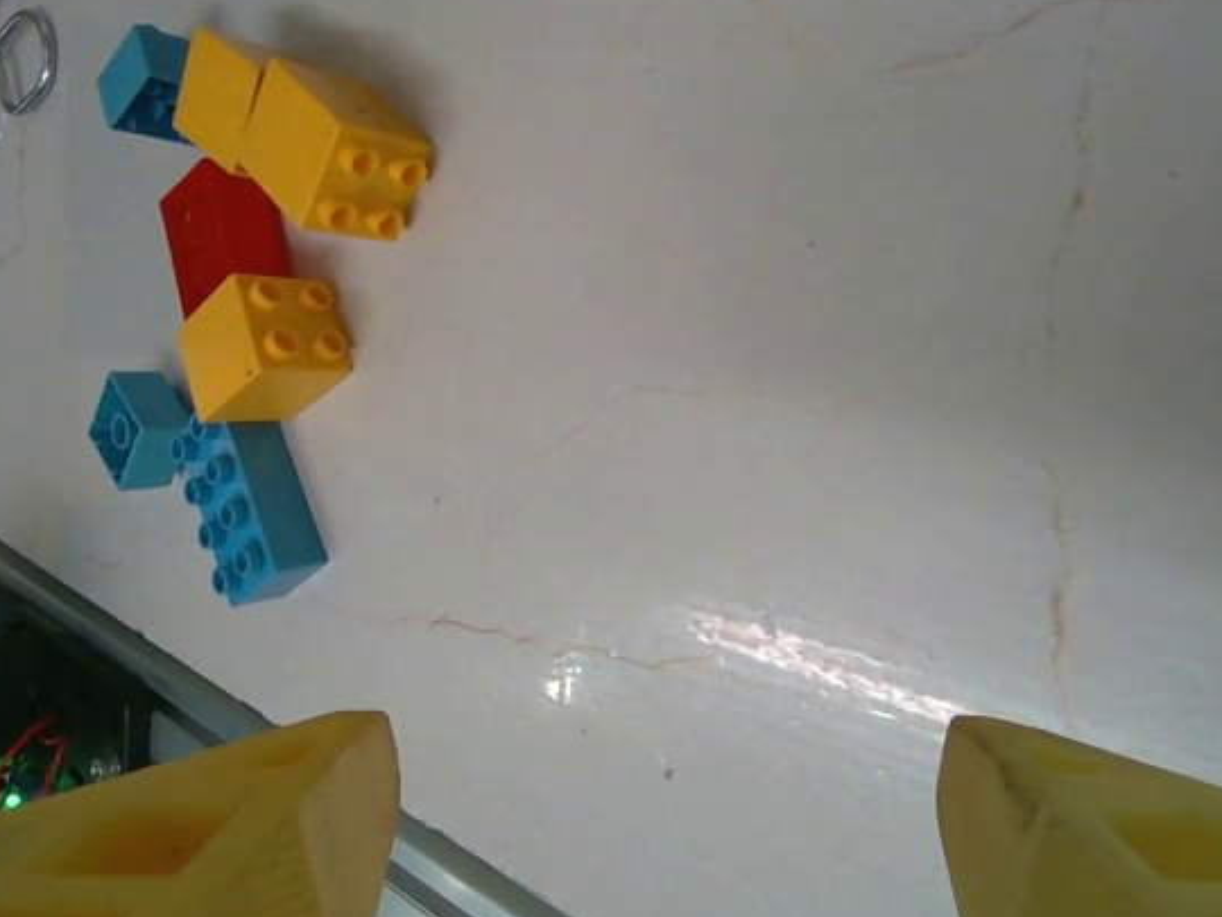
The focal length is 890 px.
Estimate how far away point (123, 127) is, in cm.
29.8
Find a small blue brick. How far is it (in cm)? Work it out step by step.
Position in the image: (141, 78)
Edges: (140, 133), (145, 26)
Size in pixels = √((145 − 140)² + (133 − 26)²) = 107 px
True size ≈ 3.5 cm
Distance from the camera = focal length × true size / size in pixels = 890 × 3.5 / 107 = 29.1 cm
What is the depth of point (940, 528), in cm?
17.3
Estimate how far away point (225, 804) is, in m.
0.071
